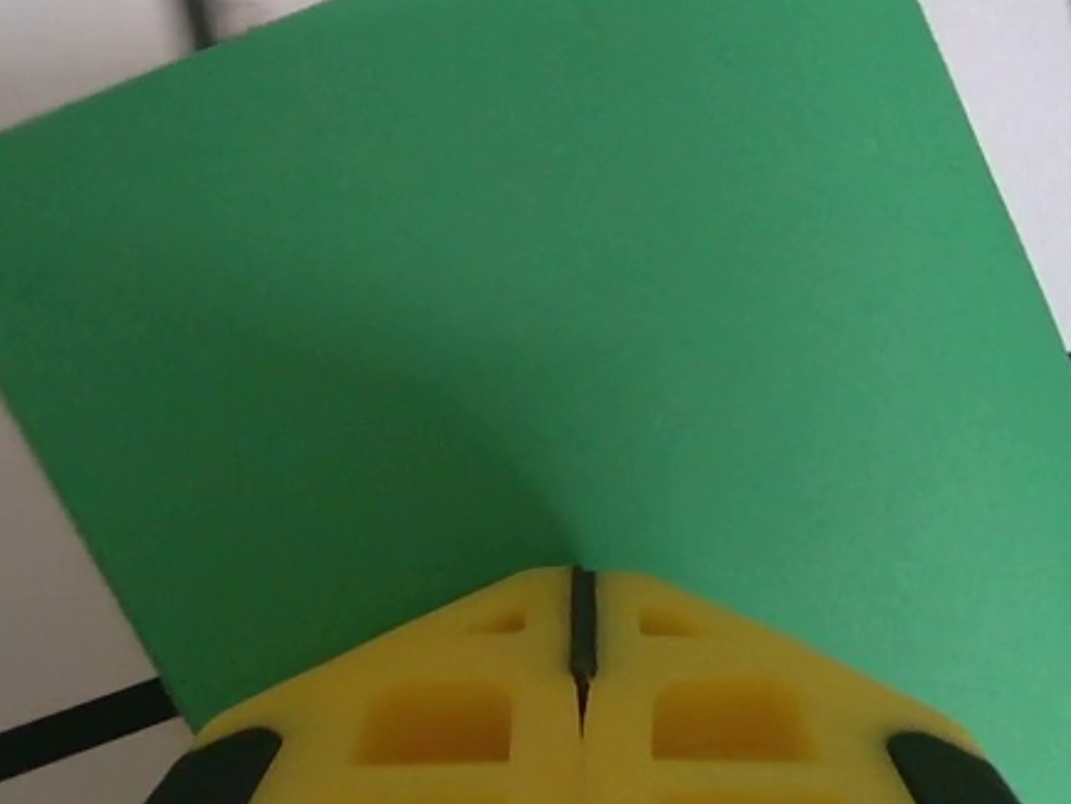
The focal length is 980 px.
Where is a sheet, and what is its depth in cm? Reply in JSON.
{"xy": [525, 285], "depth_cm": 9.3}
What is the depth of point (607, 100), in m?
0.10
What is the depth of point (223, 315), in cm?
8.6
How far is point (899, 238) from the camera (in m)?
0.11
